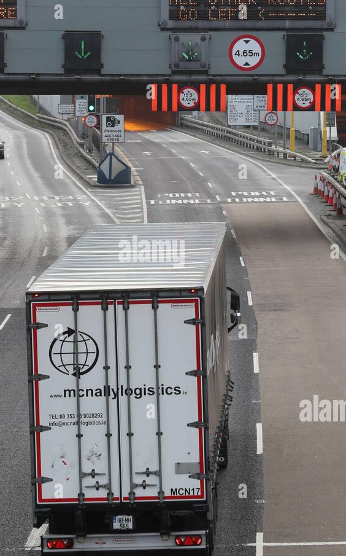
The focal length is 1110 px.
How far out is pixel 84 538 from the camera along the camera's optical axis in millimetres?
13006

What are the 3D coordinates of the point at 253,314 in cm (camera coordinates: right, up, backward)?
(214, -96, -2953)

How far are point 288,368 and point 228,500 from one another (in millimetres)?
7938

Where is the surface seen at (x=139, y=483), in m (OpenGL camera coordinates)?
(-0.39, -2.38, -12.83)

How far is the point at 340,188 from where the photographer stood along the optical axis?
47.1 m

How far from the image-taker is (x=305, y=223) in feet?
147

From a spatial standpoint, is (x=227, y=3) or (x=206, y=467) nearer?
(x=206, y=467)

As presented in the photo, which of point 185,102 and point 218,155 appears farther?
point 218,155

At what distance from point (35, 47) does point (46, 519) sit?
74.2 ft

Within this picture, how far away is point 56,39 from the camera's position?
3374 centimetres

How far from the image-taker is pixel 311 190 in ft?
181

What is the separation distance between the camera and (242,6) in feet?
109

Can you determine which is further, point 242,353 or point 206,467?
point 242,353

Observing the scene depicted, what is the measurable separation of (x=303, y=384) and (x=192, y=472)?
10139 millimetres

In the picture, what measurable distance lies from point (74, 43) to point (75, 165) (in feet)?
117

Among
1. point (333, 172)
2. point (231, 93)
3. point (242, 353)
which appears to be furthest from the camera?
point (333, 172)

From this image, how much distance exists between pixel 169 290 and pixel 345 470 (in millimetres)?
6290

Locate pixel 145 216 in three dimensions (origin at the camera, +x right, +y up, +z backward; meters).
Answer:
(-1.13, 2.54, -46.06)

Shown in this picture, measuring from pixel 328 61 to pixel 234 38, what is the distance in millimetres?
3065

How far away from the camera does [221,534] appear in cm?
1499

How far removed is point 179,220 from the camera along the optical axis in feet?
148

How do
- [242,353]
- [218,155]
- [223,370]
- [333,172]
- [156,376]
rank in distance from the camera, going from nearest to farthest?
[156,376] → [223,370] → [242,353] → [333,172] → [218,155]

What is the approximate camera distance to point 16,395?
22.6 meters
